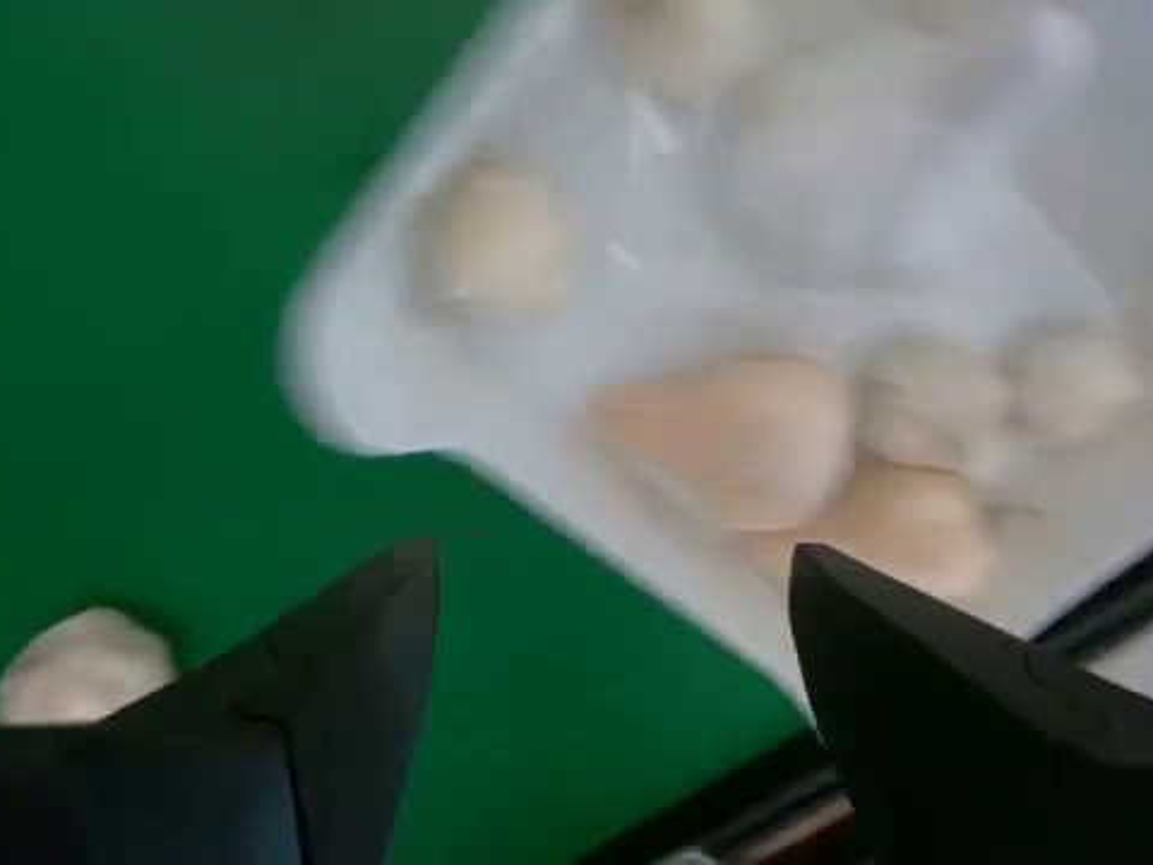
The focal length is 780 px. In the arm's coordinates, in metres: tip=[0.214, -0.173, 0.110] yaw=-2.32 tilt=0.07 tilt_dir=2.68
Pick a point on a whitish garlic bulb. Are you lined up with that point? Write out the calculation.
Whitish garlic bulb: pixel (736, 428)
Spot straight below the gripper: (580, 337)
Offset right in the picture ≈ 0.041 m
Offset up in the picture ≈ -0.022 m
Picture right, in the arm's axes = (cos(yaw), sin(yaw)) = (cos(-2.32), sin(-2.32)) = (-0.681, -0.732)
Picture up, in the arm's axes = (-sin(yaw), cos(yaw)) = (0.732, -0.681)
Move = offset right * picture right + offset up * picture up = 0.041 * (-0.681, -0.732) + (-0.022) * (0.732, -0.681) = (-0.044, -0.015) m
Target = tip + move = (0.214, -0.173) + (-0.044, -0.015) = (0.170, -0.188) m
Length of the move = sqrt((-0.044)^2 + (-0.015)^2) = 0.046 m
Lined up (within 0.02 m)? 0.046 >= 0.02, so no
